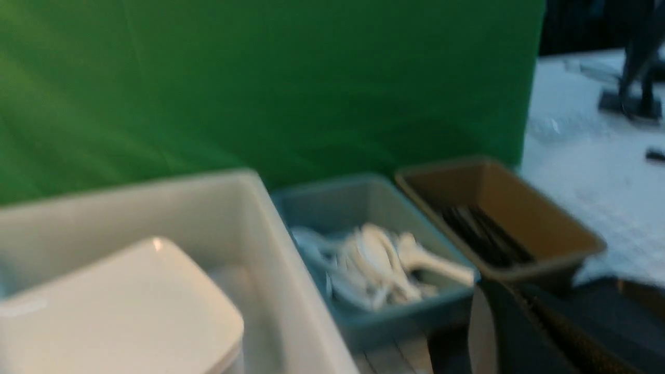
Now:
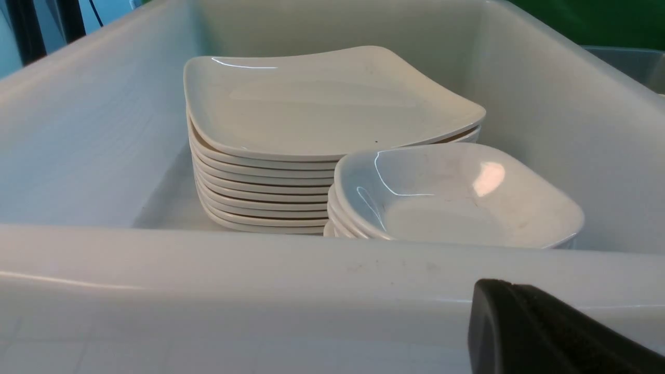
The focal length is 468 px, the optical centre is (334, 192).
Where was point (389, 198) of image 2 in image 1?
out of view
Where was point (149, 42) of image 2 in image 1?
out of view
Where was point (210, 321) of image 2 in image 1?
out of view
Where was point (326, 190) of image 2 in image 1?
out of view
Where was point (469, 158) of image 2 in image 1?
out of view
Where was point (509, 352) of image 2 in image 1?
on the gripper
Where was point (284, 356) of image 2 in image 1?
out of view
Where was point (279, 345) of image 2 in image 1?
out of view
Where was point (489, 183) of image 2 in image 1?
out of view
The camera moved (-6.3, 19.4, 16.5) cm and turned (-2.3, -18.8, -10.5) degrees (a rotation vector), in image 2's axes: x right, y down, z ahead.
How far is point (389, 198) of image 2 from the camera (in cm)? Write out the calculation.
In image 1: out of view, so can't triangulate
Estimated depth ≈ 30.7 cm
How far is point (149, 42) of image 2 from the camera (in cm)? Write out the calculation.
In image 1: out of view, so can't triangulate
Estimated depth ≈ 44.9 cm
